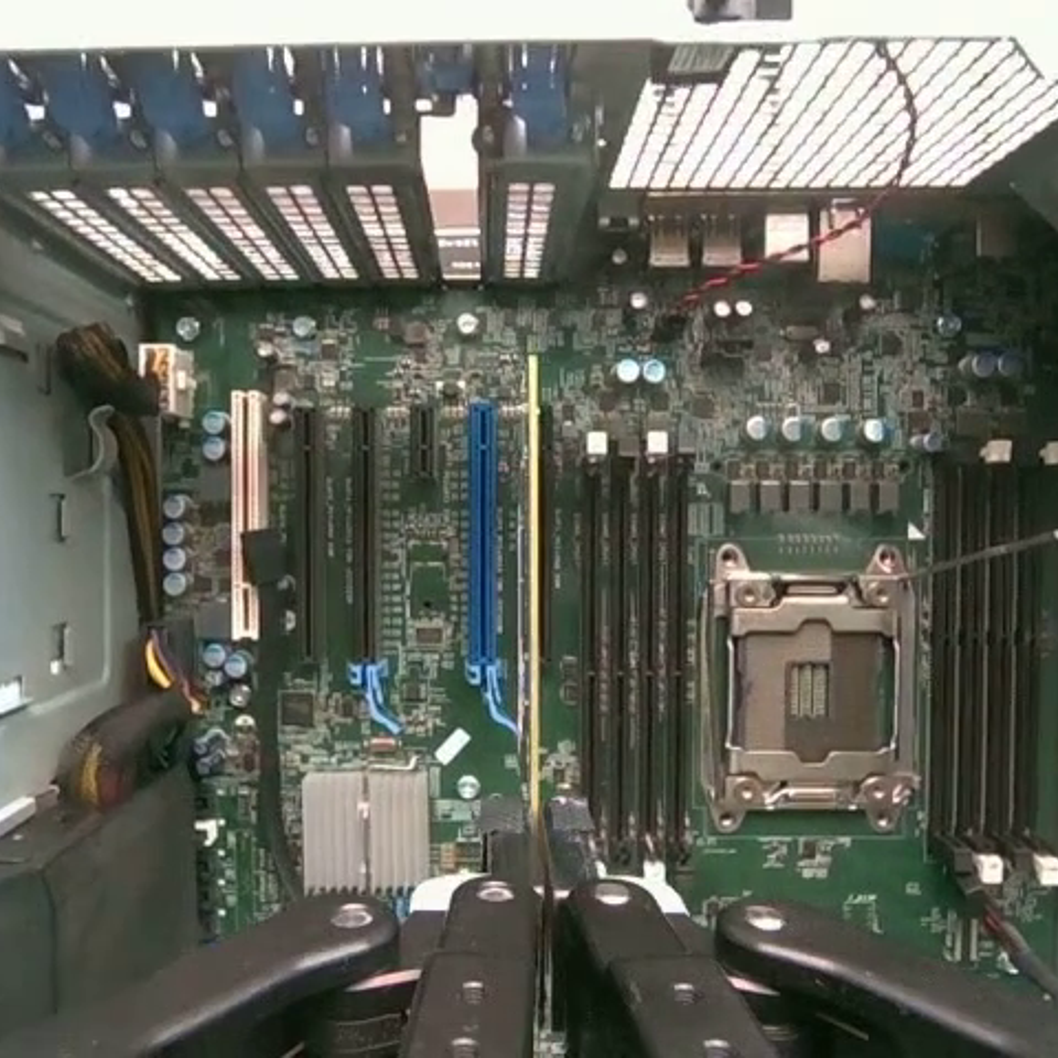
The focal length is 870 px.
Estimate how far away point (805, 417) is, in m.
0.31
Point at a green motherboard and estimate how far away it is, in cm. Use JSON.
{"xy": [417, 596], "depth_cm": 31.2}
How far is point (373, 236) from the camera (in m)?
0.26
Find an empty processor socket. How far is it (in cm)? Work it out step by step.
Position in the image: (814, 686)
Edge pixels: (809, 573), (812, 808)
Span in the image = √((812 − 809)² + (808 − 573)²) = 235 px
Real span ≈ 8.4 cm
Depth = focal length × real span / span in the image = 870 × 8.4 / 235 = 31.1 cm
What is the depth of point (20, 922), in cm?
19.3
